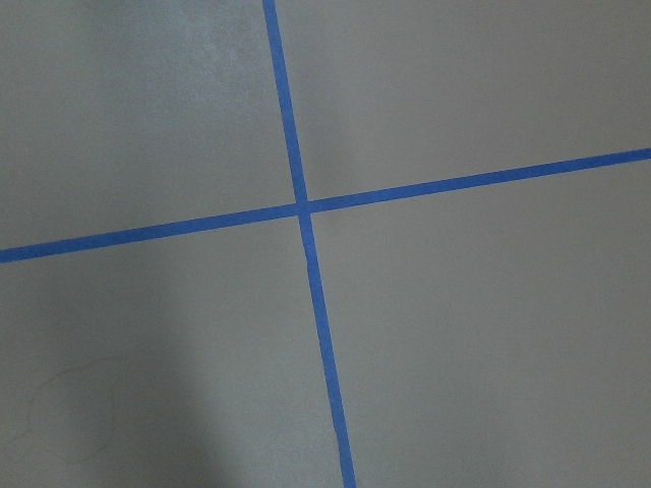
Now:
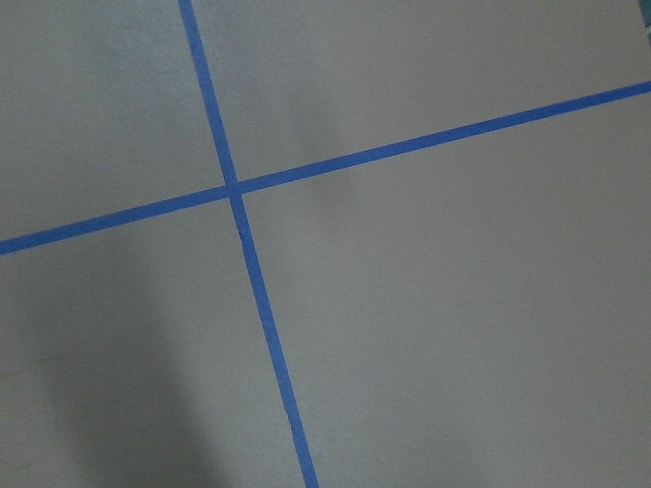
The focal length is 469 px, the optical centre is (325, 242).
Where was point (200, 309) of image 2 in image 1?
[261, 321]
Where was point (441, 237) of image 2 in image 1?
[497, 272]
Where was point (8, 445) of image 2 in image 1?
[62, 439]
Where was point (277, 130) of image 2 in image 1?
[349, 155]
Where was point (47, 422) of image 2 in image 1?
[102, 419]
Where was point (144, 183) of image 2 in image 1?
[219, 194]
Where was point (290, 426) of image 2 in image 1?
[336, 444]
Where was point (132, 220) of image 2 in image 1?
[204, 229]
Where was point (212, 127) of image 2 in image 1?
[288, 146]
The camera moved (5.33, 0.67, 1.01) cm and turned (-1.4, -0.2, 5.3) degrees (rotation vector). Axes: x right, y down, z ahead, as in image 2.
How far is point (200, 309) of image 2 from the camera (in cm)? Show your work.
Match in image 1: (261, 321)
Lens distortion: small
Corrected for the turn = (261, 321) rotated by (1.4, 0.2, -5.3) degrees = (270, 315)
Disparity in x = 270 - 200 = 70 px
Pixels from centre = 270 - 325 = -55 px
Depth = (focal length * move right - pixels from centre * move ahead) / disparity = (469 * 5.33 - (-55) * 1.01) / 70 = (2499.77 - (-55.55)) / 70 = 2555.32 / 70 = 36.5 cm
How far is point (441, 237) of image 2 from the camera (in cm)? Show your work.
Match in image 1: (497, 272)
Lens distortion: small
Corrected for the turn = (497, 272) rotated by (1.4, 0.2, -5.3) degrees = (500, 244)
Disparity in x = 500 - 441 = 59 px
Pixels from centre = 500 - 325 = 175 px
Depth = (focal length * move right - pixels from centre * move ahead) / disparity = (469 * 5.33 - 175 * 1.01) / 59 = (2499.77 - 176.75) / 59 = 2323.02 / 59 = 39.4 cm
